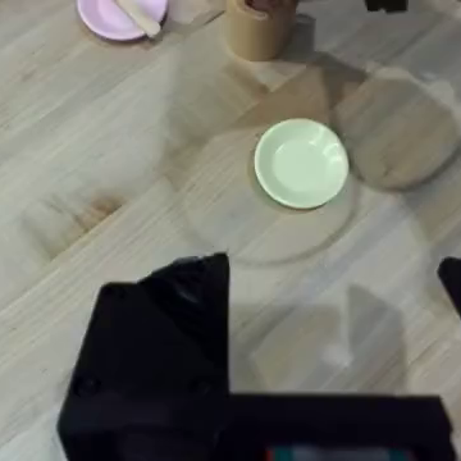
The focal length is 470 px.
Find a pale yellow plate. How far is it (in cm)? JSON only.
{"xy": [301, 158], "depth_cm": 39.9}
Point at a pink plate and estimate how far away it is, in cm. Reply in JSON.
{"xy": [108, 21], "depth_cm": 42.0}
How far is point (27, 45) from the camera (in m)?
0.41
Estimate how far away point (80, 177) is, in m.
0.39
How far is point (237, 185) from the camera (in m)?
0.40
